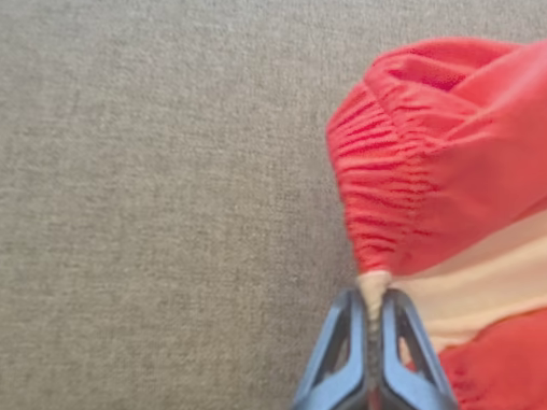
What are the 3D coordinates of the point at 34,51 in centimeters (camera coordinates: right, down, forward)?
(-6.4, -4.1, 16.1)

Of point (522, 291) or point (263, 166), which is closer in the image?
point (522, 291)

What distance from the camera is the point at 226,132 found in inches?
6.13

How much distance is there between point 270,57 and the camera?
170 mm

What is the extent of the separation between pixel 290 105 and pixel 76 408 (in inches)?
3.87

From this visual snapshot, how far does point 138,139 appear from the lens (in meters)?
0.15

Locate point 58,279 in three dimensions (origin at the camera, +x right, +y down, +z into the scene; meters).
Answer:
(-0.050, 0.018, 0.133)

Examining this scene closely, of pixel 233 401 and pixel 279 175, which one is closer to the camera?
pixel 233 401

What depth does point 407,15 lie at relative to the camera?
0.619 ft

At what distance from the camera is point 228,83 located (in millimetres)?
164

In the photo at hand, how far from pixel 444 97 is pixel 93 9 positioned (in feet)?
0.36

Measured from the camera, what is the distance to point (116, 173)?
146 millimetres

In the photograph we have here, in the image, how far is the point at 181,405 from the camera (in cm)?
12.5

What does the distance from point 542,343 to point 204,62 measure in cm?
12.2

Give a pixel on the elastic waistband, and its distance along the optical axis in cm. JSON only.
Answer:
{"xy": [382, 172], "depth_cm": 10.5}

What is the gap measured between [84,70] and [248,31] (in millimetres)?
49

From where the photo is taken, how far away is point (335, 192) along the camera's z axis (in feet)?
0.50

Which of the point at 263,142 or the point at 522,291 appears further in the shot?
the point at 263,142
